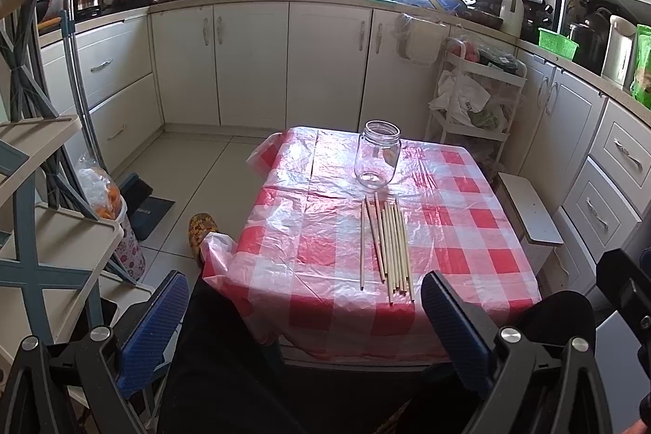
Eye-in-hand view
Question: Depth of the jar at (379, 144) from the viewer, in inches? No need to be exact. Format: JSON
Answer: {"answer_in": 20}

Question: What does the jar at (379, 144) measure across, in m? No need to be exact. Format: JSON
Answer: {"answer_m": 0.08}

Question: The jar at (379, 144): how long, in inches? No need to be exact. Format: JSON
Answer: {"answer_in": 5}

